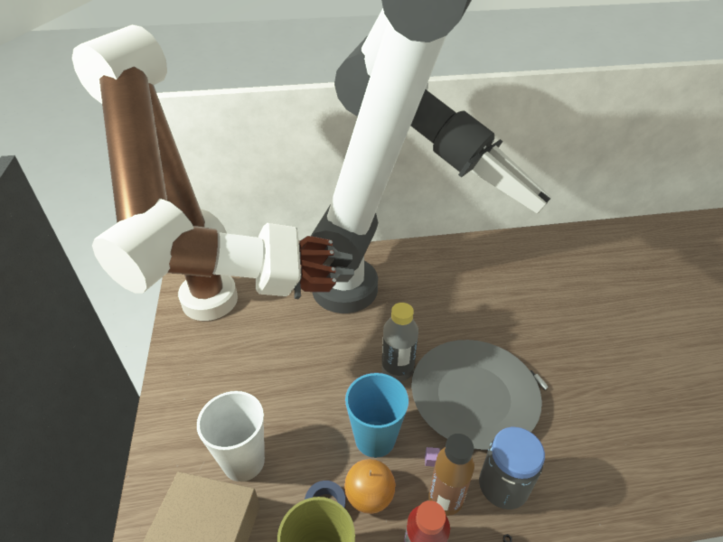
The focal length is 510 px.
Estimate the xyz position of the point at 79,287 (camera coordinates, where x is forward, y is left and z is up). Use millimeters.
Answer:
(982, 540, -32)

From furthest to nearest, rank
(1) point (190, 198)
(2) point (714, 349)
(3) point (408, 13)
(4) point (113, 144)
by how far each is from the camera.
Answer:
1. (2) point (714, 349)
2. (1) point (190, 198)
3. (4) point (113, 144)
4. (3) point (408, 13)

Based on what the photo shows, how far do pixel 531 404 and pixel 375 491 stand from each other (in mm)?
270

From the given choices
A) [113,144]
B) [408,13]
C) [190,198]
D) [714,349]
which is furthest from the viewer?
[714,349]

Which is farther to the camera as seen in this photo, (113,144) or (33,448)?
(33,448)

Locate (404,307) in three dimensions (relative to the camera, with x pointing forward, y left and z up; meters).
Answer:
(0.706, -0.059, -0.051)

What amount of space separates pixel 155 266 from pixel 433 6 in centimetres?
38.8

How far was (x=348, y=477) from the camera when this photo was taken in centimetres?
61.9

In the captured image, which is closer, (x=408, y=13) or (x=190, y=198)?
(x=408, y=13)

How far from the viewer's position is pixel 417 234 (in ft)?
3.792

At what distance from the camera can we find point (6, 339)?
727mm

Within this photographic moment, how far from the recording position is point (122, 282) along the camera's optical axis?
21.69 inches

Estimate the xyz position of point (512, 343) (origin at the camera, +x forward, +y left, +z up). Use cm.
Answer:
(82.7, -24.5, -11.8)

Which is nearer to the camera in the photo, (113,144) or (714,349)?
(113,144)

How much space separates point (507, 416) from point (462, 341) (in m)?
0.134

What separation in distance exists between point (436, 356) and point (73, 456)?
65.1 cm

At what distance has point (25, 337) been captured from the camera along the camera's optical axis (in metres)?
0.776

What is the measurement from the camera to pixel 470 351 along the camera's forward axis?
2.621ft

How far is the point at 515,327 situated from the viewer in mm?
852

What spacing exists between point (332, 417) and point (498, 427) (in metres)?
0.232

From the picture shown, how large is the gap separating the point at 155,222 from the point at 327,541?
41.5 centimetres

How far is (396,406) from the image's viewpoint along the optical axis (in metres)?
0.676

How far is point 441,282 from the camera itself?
3.054 ft
